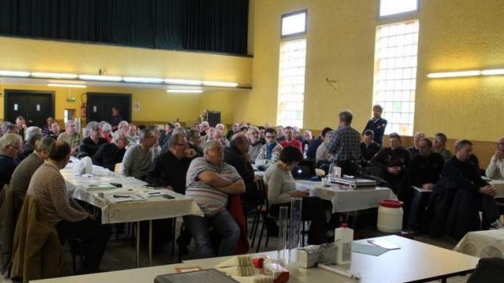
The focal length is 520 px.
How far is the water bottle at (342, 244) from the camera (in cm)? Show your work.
Edge pixels: (344, 223), (344, 264)
Real size ≈ 21.1 cm
Size in the image = 264 − 223 = 41 px
Depth = focal length × real size ÷ size in the image = 520 × 21.1 ÷ 41 = 267.6 cm
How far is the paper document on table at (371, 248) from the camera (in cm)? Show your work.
Edge pixels: (352, 243), (389, 251)
Real size ≈ 21.7 cm
Size in the image = √((389 − 352)² + (251 − 243)²) = 38 px
Depth = focal length × real size ÷ size in the image = 520 × 21.7 ÷ 38 = 296.9 cm
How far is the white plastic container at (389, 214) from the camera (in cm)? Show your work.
Edge pixels: (389, 199), (389, 233)
Real size ≈ 35.7 cm
Size in the image = 233 − 199 = 34 px
Depth = focal length × real size ÷ size in the image = 520 × 35.7 ÷ 34 = 546.0 cm
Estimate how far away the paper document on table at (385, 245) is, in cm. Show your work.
Edge pixels: (368, 239), (399, 249)
Real size ≈ 19.3 cm
Size in the image = √((399 − 368)² + (249 − 239)²) = 33 px
Depth = focal length × real size ÷ size in the image = 520 × 19.3 ÷ 33 = 304.1 cm
